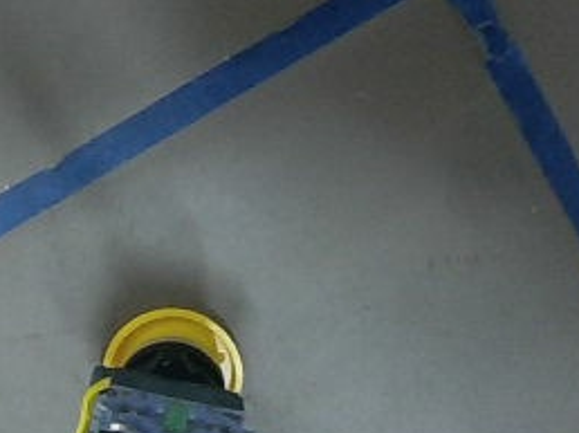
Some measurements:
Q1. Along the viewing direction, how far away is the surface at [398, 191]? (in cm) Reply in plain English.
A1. Seen from the camera, the surface at [398, 191] lies at a depth of 28.8 centimeters.

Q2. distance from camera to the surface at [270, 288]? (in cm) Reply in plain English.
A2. From the lens, the surface at [270, 288] is about 29.2 centimeters away.

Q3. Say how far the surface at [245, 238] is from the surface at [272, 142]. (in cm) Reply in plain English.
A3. Measured point to point, the surface at [245, 238] and the surface at [272, 142] are 2.8 centimeters apart.

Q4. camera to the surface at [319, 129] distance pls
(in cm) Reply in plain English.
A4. From the lens, the surface at [319, 129] is about 28.3 centimeters away.

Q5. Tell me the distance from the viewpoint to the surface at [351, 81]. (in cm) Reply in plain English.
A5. From the viewpoint of this photo, the surface at [351, 81] is 28.1 centimeters away.

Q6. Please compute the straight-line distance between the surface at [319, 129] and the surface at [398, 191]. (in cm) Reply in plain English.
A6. Straight-line distance, the surface at [319, 129] to the surface at [398, 191]: 2.8 centimeters.

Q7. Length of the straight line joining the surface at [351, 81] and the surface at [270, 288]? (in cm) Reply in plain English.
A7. Measured point to point, the surface at [351, 81] and the surface at [270, 288] are 6.1 centimeters apart.

